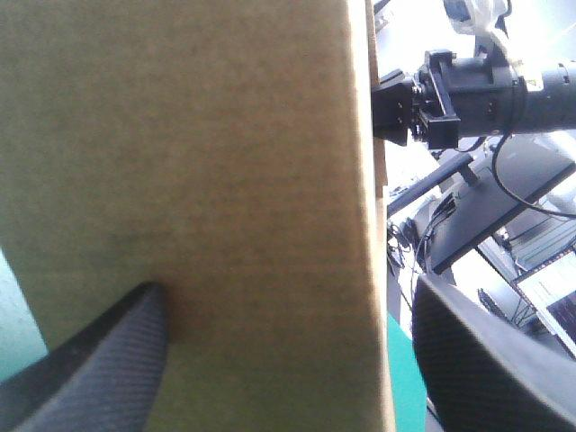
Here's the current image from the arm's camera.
Estimate how far from the lens the spot at pixel 244,218 is. approx. 10.6cm
How far away from the viewer does the spot at pixel 455,356 sit? approx. 9.4cm
Say whether the spot at pixel 32,369 sits closer to the lens than the spot at pixel 195,400 does. yep
